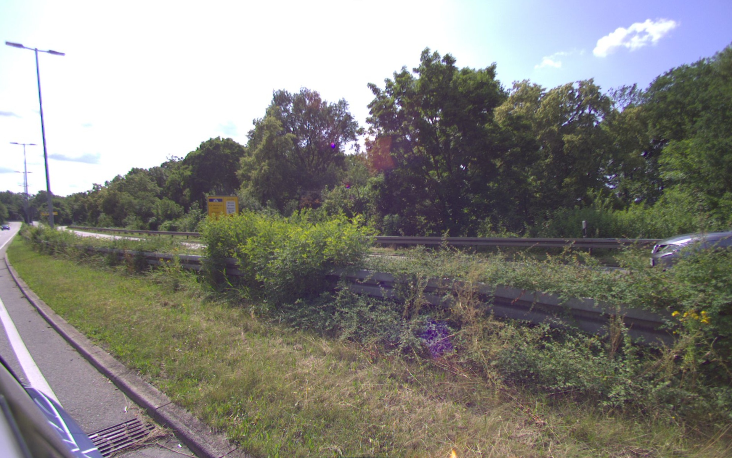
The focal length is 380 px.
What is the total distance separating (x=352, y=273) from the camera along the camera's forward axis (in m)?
4.63

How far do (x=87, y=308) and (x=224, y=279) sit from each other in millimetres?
2319

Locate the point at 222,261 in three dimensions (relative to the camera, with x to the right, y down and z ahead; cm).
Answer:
(-243, 57, 668)

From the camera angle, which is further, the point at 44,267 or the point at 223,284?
the point at 44,267

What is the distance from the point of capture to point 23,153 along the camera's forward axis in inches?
1625

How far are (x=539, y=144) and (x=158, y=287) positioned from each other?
15607mm

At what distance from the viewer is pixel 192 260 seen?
303 inches

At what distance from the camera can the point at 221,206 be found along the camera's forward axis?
32147 millimetres

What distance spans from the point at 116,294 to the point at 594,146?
35.7m

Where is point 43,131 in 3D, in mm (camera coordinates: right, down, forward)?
(-16178, -4757, 19427)

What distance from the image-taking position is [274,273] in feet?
18.0

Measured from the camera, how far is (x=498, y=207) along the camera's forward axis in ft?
60.9

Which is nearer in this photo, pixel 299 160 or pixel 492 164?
pixel 492 164

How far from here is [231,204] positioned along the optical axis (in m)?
32.8

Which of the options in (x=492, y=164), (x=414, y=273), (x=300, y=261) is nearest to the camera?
(x=414, y=273)

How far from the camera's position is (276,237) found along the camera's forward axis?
589 cm

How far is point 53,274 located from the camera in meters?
11.5

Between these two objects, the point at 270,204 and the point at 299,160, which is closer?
the point at 270,204

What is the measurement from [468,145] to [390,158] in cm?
419

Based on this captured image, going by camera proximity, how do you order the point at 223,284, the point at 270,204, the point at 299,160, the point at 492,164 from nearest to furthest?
the point at 223,284 < the point at 492,164 < the point at 270,204 < the point at 299,160

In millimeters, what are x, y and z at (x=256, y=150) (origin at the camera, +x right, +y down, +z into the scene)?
(-12540, -8992, 45975)

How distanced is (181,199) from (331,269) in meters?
81.7

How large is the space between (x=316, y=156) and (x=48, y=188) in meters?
30.7
